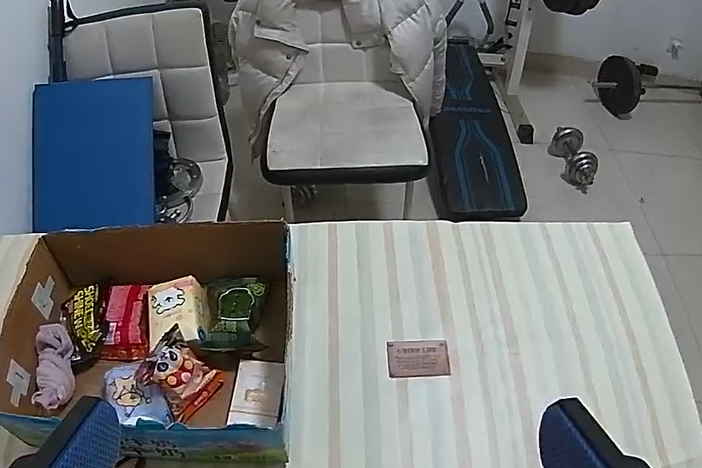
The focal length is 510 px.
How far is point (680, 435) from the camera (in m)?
0.50
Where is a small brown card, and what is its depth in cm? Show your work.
Position in the image: (418, 358)
Edges: (387, 360), (448, 357)
Apparent span = sqrt((448 - 387)**2 + (360 - 357)**2) = 61 px
Real span ~ 7.4 cm
Distance = focal length * real span / apparent span = 510 * 7.4 / 61 = 61.9 cm
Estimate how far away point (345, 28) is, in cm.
134.3
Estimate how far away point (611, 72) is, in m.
2.02
